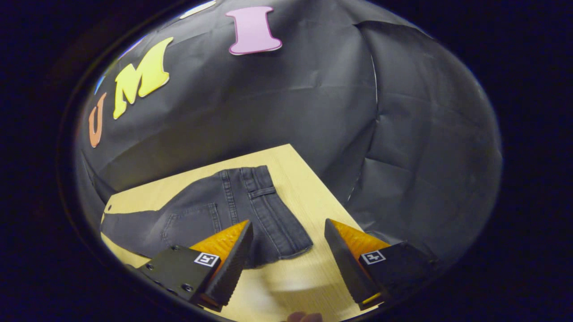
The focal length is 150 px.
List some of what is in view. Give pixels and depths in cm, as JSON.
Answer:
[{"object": "waist", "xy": [286, 232], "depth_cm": 17.9}]

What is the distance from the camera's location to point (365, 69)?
38.8 cm

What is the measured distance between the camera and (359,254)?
0.071m

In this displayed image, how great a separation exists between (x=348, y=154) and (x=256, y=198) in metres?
0.512

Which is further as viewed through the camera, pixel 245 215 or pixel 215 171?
pixel 215 171

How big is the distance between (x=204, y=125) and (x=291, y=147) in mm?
313

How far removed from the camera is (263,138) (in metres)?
0.506

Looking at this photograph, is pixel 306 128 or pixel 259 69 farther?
pixel 306 128

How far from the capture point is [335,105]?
1.569 ft

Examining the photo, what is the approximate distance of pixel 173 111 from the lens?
1.055 feet

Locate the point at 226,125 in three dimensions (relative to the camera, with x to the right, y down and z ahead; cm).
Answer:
(-20.1, -14.8, 42.9)

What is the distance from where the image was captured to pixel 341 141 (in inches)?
21.95

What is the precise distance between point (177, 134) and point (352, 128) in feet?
2.192

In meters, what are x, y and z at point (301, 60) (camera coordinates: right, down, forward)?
(0.049, -0.404, 0.361)

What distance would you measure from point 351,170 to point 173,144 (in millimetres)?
815

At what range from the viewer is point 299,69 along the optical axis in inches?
15.07

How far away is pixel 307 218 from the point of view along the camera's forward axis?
0.223 metres
